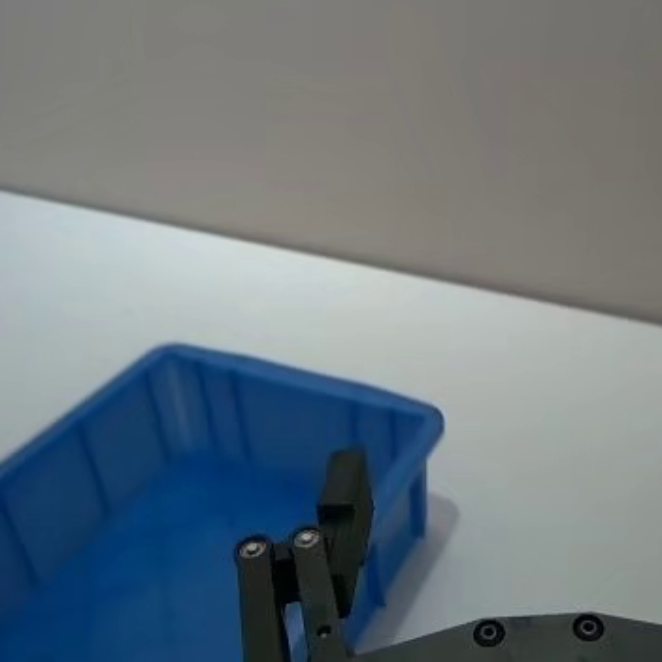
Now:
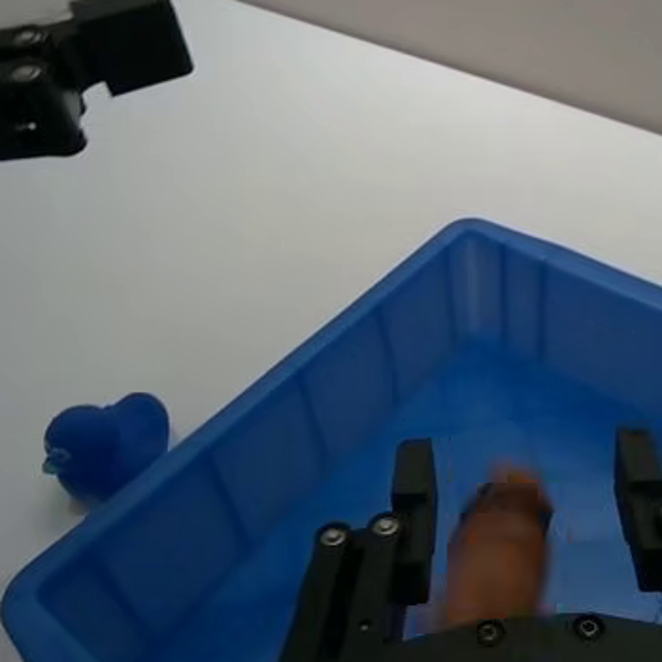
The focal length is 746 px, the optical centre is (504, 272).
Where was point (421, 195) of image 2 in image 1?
[146, 340]
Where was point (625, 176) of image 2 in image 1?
[334, 303]
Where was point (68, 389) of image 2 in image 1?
out of view
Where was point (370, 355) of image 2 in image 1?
[74, 472]
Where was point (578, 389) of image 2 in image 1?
[281, 479]
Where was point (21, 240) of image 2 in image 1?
out of view
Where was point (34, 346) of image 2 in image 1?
out of view
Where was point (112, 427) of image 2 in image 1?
out of view
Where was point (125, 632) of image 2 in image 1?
out of view
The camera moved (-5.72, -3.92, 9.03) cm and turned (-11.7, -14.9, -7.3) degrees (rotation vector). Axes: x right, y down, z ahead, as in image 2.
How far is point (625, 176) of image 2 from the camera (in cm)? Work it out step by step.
Match in image 1: (334, 303)
Lens distortion: small
Without the rotation = (334, 303) rotated by (11.7, 14.9, 7.3) degrees = (537, 141)
Disparity in x = 537 - 625 = -88 px
Pixels from centre = 537 - 504 = 33 px
Depth = (focal length * move right - pixels from centre * move ahead) / disparity = (746 * (-5.72) - 33 * 9.03) / (-88) = (-4267.12 - 297.99) / (-88) = -4565.11 / (-88) = 51.9 cm
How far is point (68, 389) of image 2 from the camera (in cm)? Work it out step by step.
Match in image 1: out of view, so can't triangulate
Depth: about 38.5 cm
